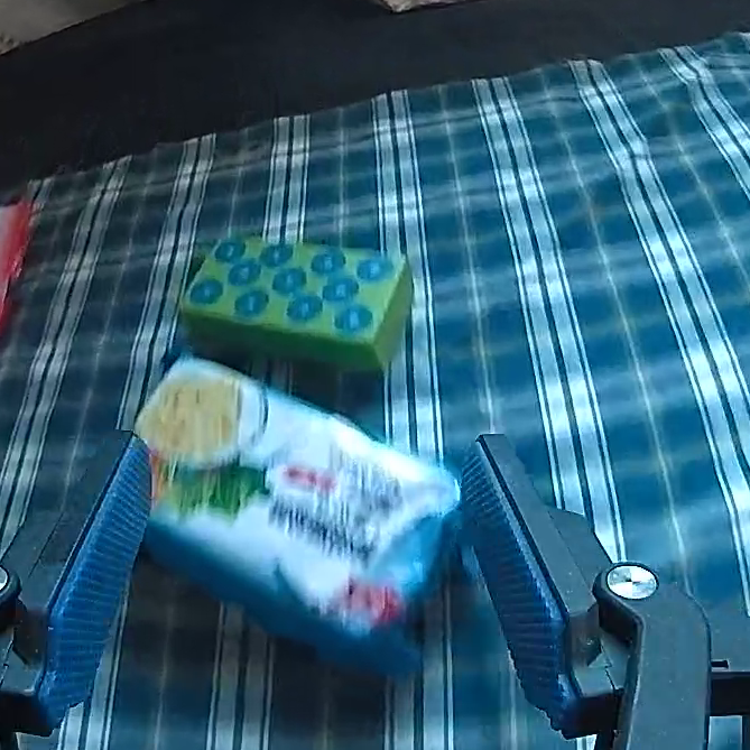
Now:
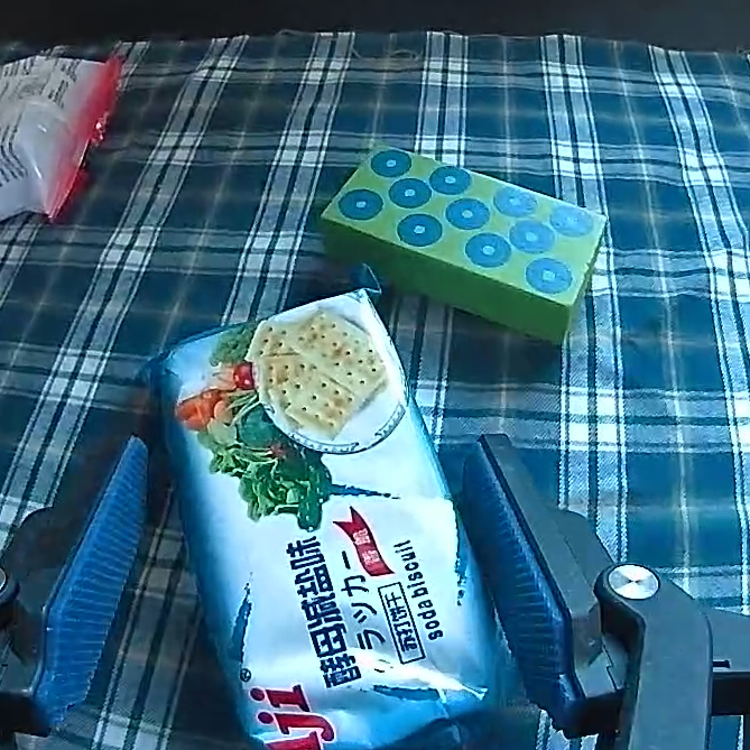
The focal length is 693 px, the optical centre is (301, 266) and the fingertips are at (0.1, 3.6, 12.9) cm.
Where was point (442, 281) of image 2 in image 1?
[276, 341]
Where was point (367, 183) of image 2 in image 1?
[211, 272]
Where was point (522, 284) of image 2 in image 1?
[332, 331]
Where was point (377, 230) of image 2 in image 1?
[219, 310]
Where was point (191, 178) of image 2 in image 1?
[92, 291]
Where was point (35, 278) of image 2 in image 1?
out of view
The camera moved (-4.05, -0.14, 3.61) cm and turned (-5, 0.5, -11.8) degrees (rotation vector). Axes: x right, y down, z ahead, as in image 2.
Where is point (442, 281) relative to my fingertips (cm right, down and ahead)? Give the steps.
In image 1: (276, 341)
Lens distortion: small
Without the rotation = (276, 341) rotated by (5, -0.5, 11.8) degrees = (262, 273)
Disparity in x = 262 - 442 = -180 px
Pixels from centre = 262 - 301 = -39 px
Depth = (focal length * move right - pixels from centre * move ahead) / disparity = (693 * (-4.05) - (-39) * 3.61) / (-180) = (-2806.65 - (-140.79)) / (-180) = -2665.86 / (-180) = 14.8 cm
Right of the camera = (x - centre x) * depth / focal length = (442 - 301) * 14.8 / 693 = 3.0 cm
Down from the camera = (y - centre y) * depth / focal length = (281 - 266) * 14.8 / 693 = 0.3 cm
From the fingertips = (right, down, depth) - fingertips = (3.0, 0.3, 14.8) - (0.1, 3.6, 12.9) = (2.9, -3.3, 1.9) cm
Between the fingers? no
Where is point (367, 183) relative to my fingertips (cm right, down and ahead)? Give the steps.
In image 1: (211, 272)
Lens distortion: small
Without the rotation = (211, 272) rotated by (5, -0.5, 11.8) degrees = (211, 193)
Disparity in x = 211 - 367 = -156 px
Pixels from centre = 211 - 301 = -90 px
Depth = (focal length * move right - pixels from centre * move ahead) / disparity = (693 * (-4.05) - (-90) * 3.61) / (-156) = (-2806.65 - (-324.9)) / (-156) = -2481.75 / (-156) = 15.9 cm
Right of the camera = (x - centre x) * depth / focal length = (367 - 301) * 15.9 / 693 = 1.5 cm
Down from the camera = (y - centre y) * depth / focal length = (183 - 266) * 15.9 / 693 = -1.9 cm
From the fingertips = (right, down, depth) - fingertips = (1.5, -1.9, 15.9) - (0.1, 3.6, 12.9) = (1.4, -5.5, 3.0) cm
Between the fingers? no
